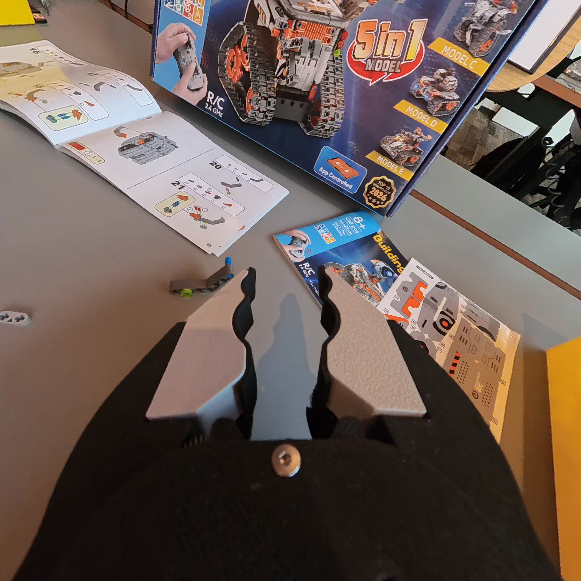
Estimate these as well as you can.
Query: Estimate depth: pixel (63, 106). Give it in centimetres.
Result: 23.1 cm from the camera.
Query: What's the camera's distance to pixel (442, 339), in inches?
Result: Looks like 8.8 in.
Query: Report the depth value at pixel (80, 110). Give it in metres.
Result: Approximately 0.237 m.
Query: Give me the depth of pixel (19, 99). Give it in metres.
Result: The depth is 0.219 m.
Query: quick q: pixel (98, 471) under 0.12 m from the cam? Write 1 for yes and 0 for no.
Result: 1
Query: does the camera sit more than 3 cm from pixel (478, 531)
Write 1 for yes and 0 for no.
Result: 1
